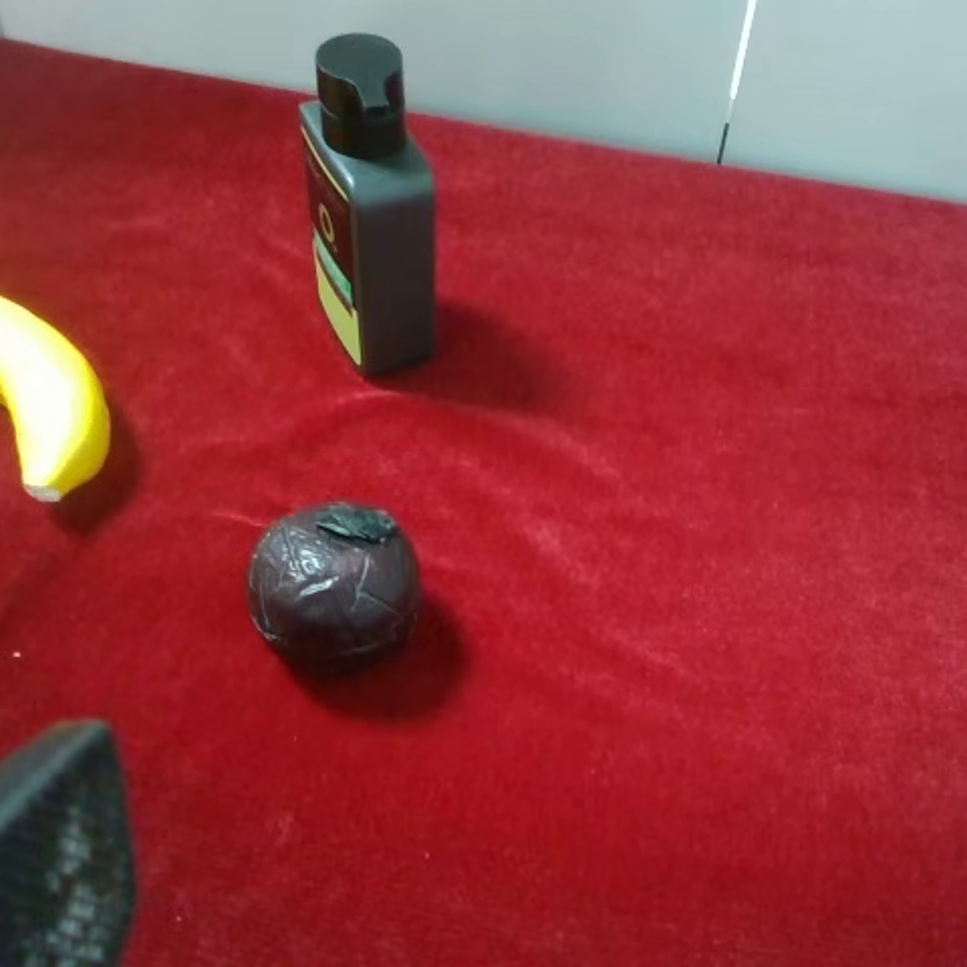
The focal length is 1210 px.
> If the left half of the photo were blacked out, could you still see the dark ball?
no
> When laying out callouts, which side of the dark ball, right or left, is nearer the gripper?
right
